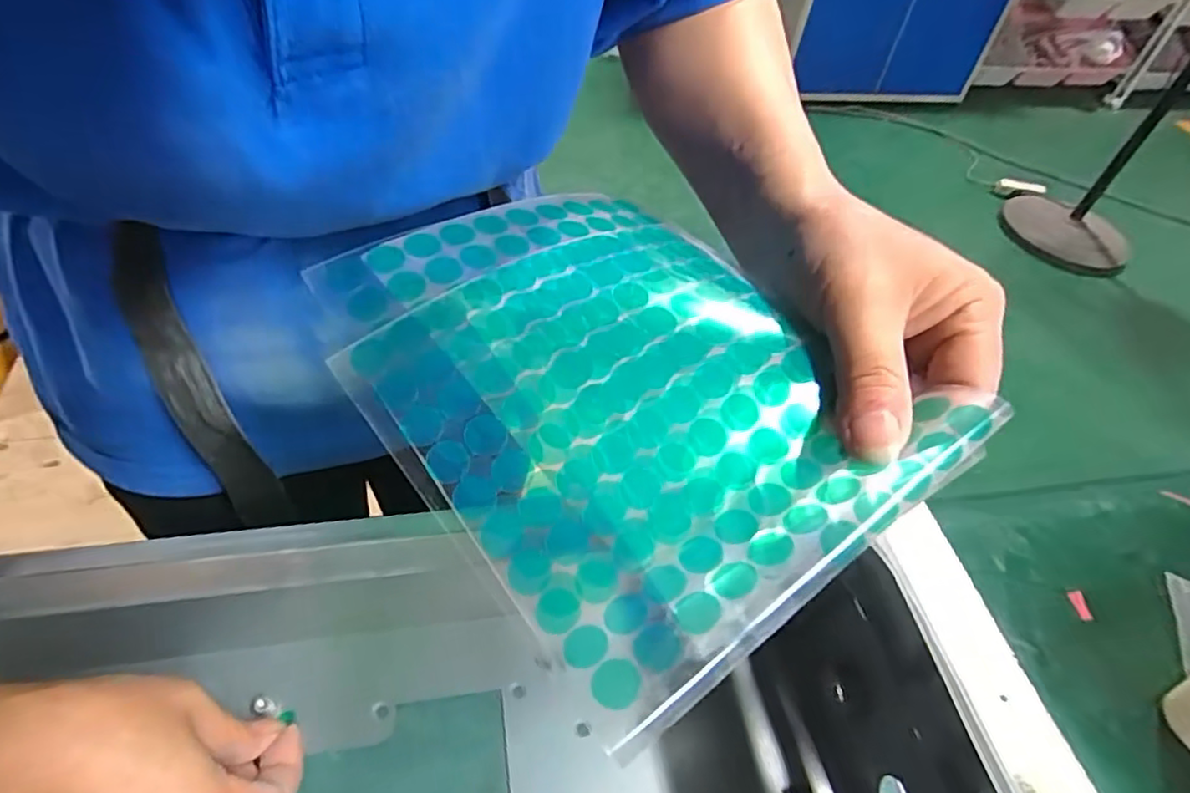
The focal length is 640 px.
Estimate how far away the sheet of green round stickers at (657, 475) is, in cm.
19.8
